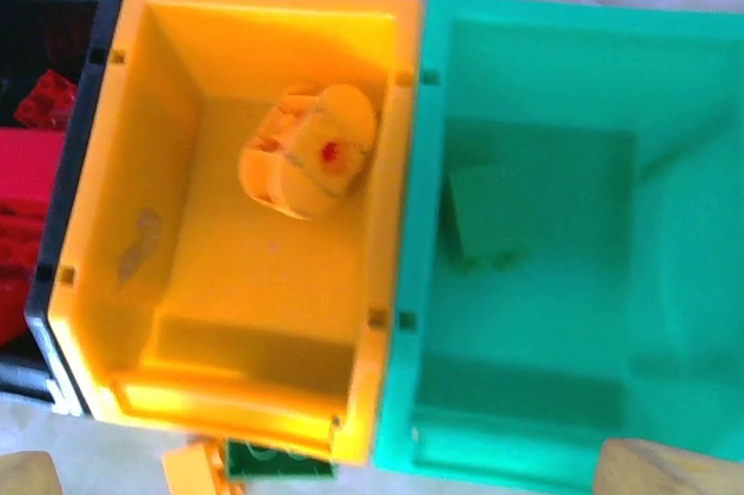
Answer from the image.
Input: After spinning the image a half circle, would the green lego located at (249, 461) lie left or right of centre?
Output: right
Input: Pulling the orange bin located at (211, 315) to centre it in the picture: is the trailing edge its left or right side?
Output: left
